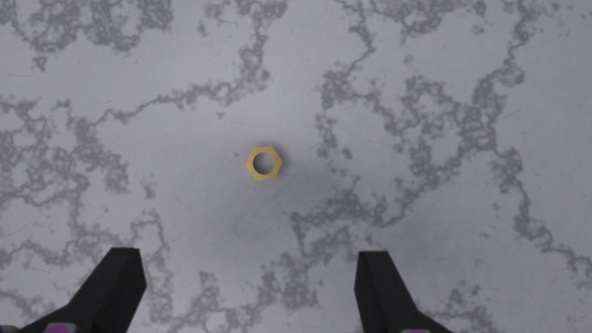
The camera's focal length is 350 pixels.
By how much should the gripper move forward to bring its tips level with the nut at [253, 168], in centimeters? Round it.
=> 7 centimeters
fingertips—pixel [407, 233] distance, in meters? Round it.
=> 0.10 meters
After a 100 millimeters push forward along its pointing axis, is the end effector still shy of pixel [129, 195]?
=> Nope
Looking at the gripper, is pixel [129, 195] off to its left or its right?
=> Left
